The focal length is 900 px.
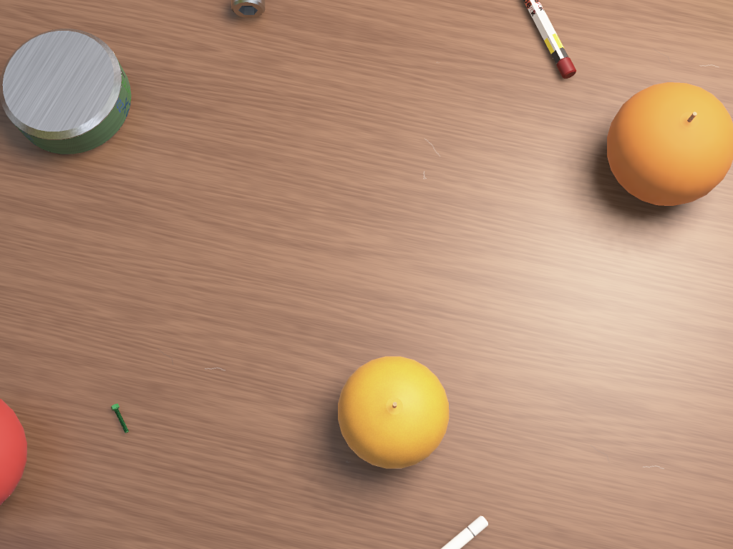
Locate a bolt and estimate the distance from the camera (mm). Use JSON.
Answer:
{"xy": [119, 417], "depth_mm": 591}

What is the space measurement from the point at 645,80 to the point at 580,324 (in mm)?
192

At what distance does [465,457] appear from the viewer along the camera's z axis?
58.7 centimetres

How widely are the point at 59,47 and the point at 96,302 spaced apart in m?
0.18

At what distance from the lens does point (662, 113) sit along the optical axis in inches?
22.41

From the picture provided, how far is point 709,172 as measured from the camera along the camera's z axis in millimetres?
571

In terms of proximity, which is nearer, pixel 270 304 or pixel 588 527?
pixel 588 527

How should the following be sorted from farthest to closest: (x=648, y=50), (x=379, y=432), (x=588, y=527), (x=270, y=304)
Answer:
(x=648, y=50)
(x=270, y=304)
(x=588, y=527)
(x=379, y=432)

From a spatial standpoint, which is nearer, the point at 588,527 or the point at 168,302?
the point at 588,527

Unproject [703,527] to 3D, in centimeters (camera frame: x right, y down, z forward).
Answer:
(21.6, 16.2, 57.5)

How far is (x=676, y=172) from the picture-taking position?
56.9 centimetres

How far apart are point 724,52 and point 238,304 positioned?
0.40m

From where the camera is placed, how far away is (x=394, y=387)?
1.758 feet

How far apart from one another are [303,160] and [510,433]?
0.24m

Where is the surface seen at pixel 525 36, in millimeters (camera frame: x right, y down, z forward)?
(118, -177, 666)

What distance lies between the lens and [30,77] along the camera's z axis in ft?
2.04

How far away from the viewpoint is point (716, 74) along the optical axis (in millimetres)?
657

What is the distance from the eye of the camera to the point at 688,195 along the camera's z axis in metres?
0.58
